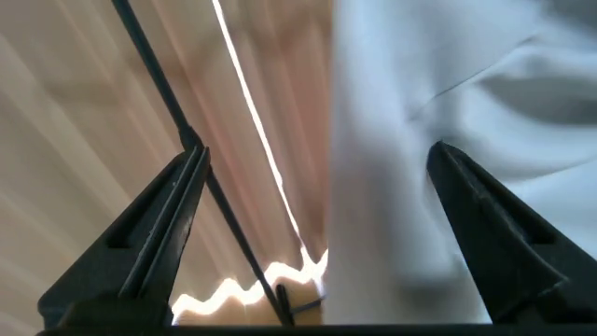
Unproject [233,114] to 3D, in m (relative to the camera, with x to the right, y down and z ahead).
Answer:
(-0.151, -0.128, 0.727)

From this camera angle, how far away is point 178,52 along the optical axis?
629 mm

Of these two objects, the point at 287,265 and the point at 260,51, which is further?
the point at 287,265

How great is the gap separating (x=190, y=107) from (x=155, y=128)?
95 millimetres

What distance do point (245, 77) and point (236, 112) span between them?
0.087 meters

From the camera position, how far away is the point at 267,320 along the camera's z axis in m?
1.066

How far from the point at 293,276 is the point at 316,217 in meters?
0.293

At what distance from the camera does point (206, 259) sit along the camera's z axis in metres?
1.013

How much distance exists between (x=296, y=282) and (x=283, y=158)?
0.563m

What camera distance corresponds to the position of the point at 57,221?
0.784m

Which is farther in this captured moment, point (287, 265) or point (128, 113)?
point (287, 265)

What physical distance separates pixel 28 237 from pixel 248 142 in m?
0.636

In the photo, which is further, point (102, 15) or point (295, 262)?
point (295, 262)

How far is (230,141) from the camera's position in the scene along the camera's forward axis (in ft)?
2.533

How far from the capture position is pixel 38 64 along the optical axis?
0.573 metres

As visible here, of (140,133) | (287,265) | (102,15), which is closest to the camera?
(102,15)

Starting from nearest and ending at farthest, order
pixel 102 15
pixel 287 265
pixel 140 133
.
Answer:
pixel 102 15 < pixel 140 133 < pixel 287 265

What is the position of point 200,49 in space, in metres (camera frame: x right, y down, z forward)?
(-0.201, -0.246, 0.629)

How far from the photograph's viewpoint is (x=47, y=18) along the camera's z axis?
53.8 centimetres

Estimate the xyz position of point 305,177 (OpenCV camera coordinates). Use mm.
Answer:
(27, 30, 907)

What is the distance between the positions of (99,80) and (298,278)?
35.66 inches

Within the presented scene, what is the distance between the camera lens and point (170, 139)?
72.8 centimetres

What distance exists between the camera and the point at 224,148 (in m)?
0.784
